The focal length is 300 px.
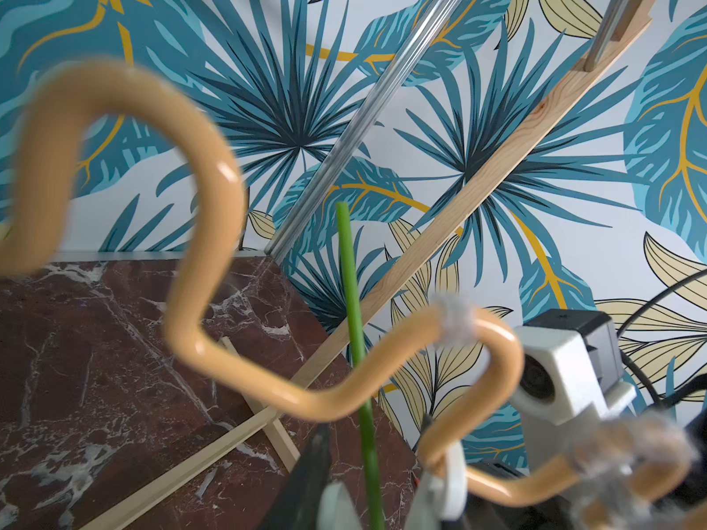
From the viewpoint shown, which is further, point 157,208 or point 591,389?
point 157,208

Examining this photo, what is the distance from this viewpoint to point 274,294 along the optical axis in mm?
689

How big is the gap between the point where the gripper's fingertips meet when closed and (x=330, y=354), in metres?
0.304

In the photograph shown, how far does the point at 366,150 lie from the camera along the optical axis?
69.7 cm

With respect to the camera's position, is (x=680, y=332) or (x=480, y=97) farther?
(x=480, y=97)

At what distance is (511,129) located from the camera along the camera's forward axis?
1.770ft

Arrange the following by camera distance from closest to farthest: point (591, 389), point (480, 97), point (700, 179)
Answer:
point (591, 389)
point (700, 179)
point (480, 97)

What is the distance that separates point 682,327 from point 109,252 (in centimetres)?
93.3

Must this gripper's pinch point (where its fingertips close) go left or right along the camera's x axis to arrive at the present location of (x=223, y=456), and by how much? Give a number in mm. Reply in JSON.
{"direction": "left", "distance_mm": 173}

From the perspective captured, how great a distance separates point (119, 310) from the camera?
0.446 metres

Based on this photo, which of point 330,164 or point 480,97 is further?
point 330,164

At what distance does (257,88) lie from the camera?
49.3 cm

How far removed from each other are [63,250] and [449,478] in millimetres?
606

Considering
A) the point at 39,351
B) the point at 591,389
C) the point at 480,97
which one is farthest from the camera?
the point at 480,97

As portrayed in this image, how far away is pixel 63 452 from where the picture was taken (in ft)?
1.033

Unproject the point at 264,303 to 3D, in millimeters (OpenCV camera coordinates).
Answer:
(-184, 77, 646)

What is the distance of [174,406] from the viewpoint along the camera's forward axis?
0.402 m

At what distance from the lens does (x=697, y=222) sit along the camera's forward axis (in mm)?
414

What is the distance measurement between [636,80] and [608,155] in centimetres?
11.3

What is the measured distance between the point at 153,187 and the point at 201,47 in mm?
213

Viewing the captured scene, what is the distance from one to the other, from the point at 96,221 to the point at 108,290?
0.103 meters

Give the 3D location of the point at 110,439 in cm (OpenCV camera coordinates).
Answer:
(-25.9, 17.6, 34.2)

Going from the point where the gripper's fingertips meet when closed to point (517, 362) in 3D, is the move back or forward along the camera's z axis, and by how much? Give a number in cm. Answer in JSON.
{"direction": "back", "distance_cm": 3.6}

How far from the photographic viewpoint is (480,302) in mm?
581

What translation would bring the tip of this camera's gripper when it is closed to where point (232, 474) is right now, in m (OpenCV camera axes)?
(-0.159, 0.197, 0.293)

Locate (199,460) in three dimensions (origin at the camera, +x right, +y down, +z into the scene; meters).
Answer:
(-0.166, 0.199, 0.338)

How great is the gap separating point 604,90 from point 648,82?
5.7 cm
